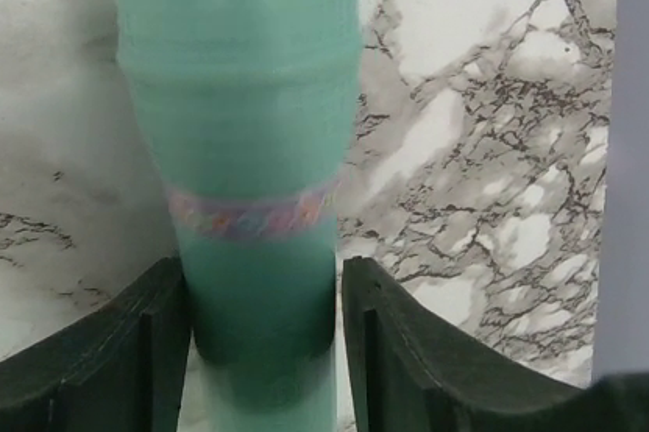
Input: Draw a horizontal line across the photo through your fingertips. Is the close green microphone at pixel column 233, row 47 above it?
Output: Yes.
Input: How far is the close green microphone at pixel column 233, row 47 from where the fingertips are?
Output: Distance is 7 cm.
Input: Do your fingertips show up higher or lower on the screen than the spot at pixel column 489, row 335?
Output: The fingertips are higher in the picture.
